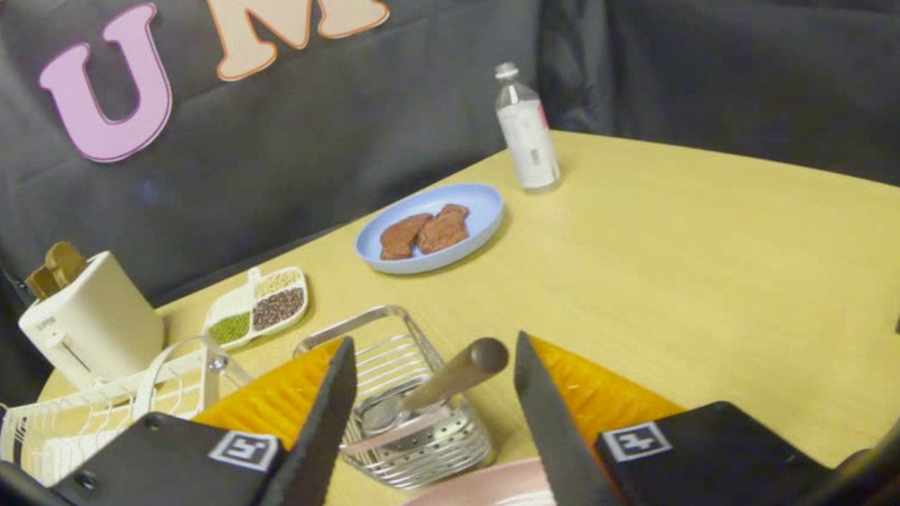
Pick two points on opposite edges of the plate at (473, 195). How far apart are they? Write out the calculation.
Actual size ≈ 20.9 cm
Edge pixels: (357, 254), (502, 205)
Size in the image = √((502 - 357)² + (254 - 205)²) = 153 px
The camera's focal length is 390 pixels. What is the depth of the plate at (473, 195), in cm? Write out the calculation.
Depth = focal length · actual size / size in the image = 390 · 20.9 / 153 = 53.3 cm
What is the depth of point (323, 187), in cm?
75.2
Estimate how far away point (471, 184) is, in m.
0.59
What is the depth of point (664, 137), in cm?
95.4
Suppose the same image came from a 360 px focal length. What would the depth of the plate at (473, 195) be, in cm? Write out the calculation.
Depth = focal length · actual size / size in the image = 360 · 20.9 / 153 = 49.2 cm
